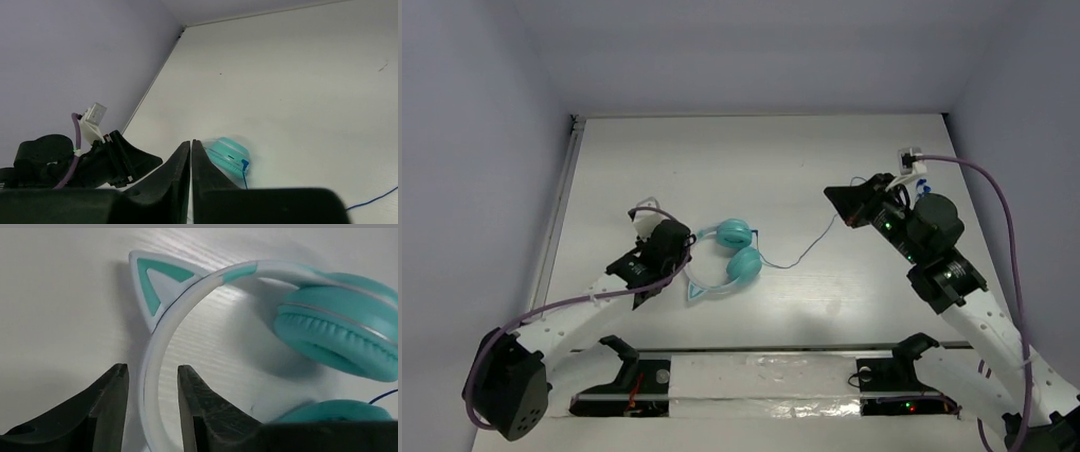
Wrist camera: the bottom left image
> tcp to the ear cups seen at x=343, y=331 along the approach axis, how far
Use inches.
1.4 in.
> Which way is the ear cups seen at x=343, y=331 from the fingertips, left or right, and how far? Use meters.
0.111 m right.
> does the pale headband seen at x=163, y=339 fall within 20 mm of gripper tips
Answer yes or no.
No.
